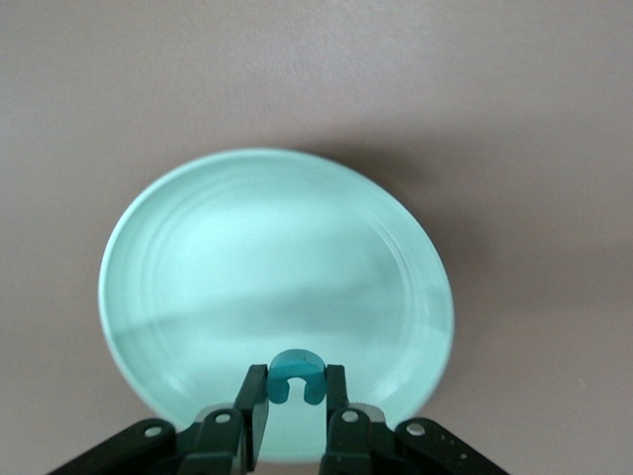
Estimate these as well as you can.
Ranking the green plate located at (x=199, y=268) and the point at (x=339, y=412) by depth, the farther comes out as the green plate located at (x=199, y=268).
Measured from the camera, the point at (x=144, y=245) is 217 mm away.
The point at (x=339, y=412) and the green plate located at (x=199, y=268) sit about 138 mm from each other.
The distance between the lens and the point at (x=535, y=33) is 180 mm.
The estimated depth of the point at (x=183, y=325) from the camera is 240 mm.
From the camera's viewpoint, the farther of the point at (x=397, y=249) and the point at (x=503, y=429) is the point at (x=503, y=429).
